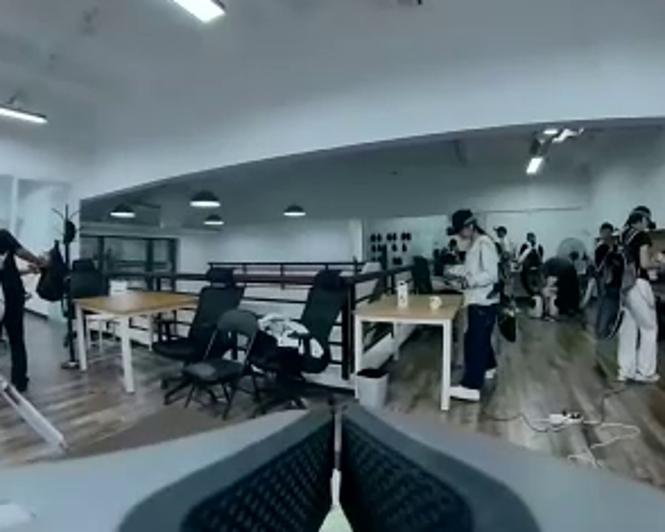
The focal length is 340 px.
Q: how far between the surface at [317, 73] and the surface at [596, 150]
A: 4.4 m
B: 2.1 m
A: A
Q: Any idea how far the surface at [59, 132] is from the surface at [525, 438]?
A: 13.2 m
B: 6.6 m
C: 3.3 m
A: B
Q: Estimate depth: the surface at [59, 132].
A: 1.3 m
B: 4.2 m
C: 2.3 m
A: B
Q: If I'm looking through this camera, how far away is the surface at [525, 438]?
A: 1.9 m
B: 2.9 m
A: A
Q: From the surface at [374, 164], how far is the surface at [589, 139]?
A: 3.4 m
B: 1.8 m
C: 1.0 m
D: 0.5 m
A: A
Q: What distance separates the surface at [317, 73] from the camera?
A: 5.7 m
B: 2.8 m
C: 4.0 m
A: B
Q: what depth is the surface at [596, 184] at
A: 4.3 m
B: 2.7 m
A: A
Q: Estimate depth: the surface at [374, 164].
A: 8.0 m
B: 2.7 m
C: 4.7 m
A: C
